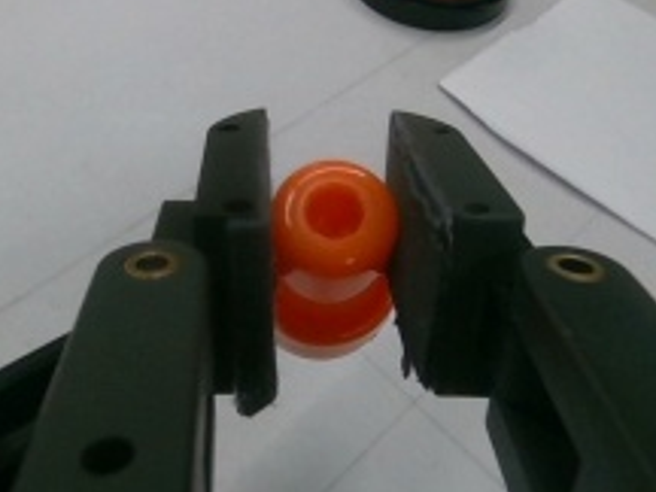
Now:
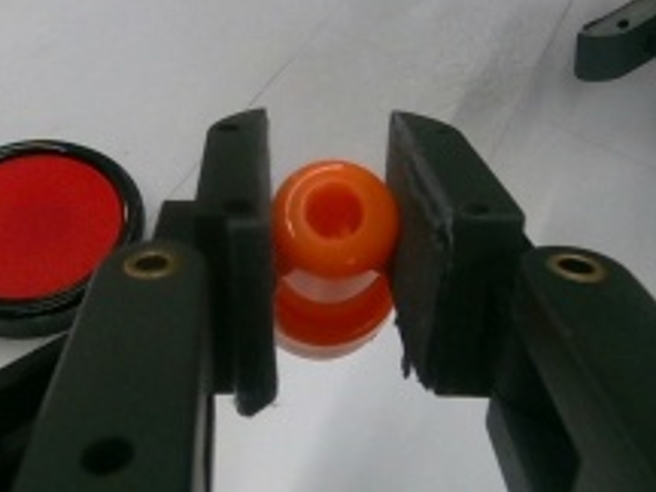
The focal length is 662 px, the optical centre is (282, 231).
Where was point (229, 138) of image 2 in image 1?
on the gripper
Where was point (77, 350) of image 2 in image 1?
on the gripper
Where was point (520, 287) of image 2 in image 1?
on the gripper
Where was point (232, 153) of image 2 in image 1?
on the gripper
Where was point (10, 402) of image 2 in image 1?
on the gripper
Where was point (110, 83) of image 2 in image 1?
out of view
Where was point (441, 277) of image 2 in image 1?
on the gripper
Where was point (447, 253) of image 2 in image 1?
on the gripper
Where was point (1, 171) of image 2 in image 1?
out of view
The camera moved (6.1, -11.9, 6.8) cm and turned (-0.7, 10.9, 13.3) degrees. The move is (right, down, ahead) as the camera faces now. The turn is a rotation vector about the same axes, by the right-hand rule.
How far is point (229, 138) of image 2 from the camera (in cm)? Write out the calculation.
Match in image 1: it moves with the camera, so can't triangulate
Depth by eye ≈ 10.4 cm
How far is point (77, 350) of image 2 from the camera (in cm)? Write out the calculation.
Match in image 1: it moves with the camera, so can't triangulate
Depth by eye ≈ 6.4 cm
